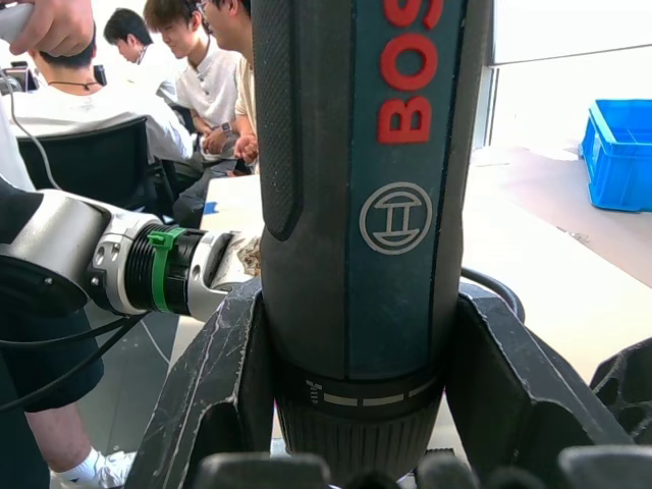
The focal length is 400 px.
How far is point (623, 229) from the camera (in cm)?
41.3
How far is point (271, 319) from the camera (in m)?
0.074
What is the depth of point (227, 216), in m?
0.534
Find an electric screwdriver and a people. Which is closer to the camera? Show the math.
Electric screwdriver: pixel (368, 84), depth ~ 5.4 cm
People: pixel (207, 89), depth ~ 144.1 cm
Compare the depths: 5.4 < 144.1
Closer to the camera: electric screwdriver
